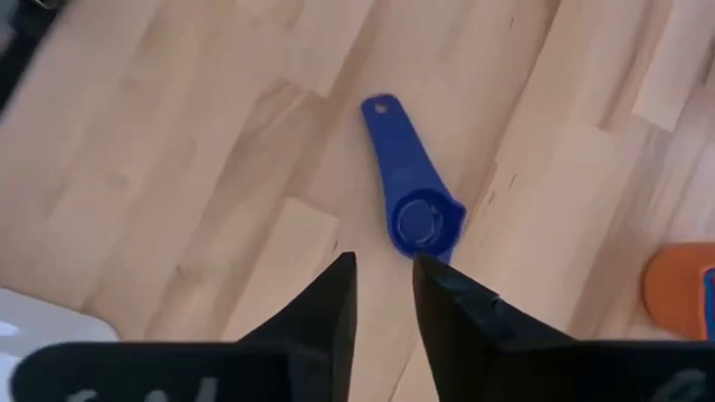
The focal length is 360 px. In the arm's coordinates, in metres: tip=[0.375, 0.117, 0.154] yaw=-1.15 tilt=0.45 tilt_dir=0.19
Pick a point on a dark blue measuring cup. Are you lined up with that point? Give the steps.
Dark blue measuring cup: at (426, 213)
Where the gripper would land: (345, 244)
Error right in the image ≈ 0.059 m
Error up in the image ≈ 0.023 m
Image right, in the arm's axes = (cos(yaw), sin(yaw)) = (cos(-1.15), sin(-1.15)) = (0.408, -0.913)
Image up, in the arm's axes = (-sin(yaw), cos(yaw)) = (0.913, 0.408)
Move = error right × image right + error up × image up = 0.059 × (0.408, -0.913) + 0.023 × (0.913, 0.408) = (0.045, -0.044) m
Goal = tip + move = (0.375, 0.117) + (0.045, -0.044) = (0.420, 0.073) m
Distance to move = √(0.045² + (-0.044)²) = 0.063 m
Lined up (within 0.02 m)? 0.063 ≥ 0.02, so no
